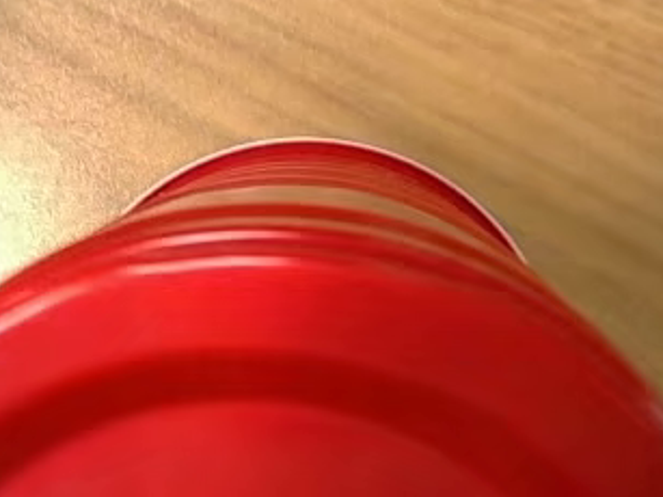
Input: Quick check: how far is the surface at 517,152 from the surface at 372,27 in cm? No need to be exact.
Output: 4 cm
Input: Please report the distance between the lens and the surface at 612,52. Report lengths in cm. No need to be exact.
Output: 16 cm
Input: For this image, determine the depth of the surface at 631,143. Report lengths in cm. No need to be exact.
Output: 16 cm
